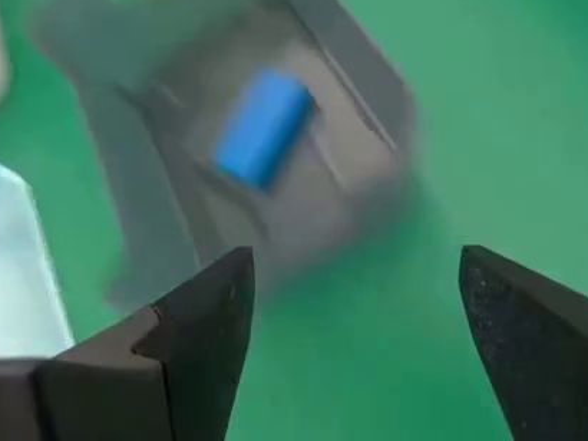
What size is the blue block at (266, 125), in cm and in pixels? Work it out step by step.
Actual size ≈ 6.1 cm
Edge pixels: (237, 178), (293, 78)
Size in the image = √((293 - 237)² + (178 - 78)²) = 115 px
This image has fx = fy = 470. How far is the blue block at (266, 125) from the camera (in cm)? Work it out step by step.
Distance = focal length · actual size / size in the image = 470 · 6.1 / 115 = 24.9 cm
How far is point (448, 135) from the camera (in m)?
0.232
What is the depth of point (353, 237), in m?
0.229
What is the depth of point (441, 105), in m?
0.239
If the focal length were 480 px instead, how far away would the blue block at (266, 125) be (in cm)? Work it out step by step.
Distance = focal length · actual size / size in the image = 480 · 6.1 / 115 = 25.5 cm
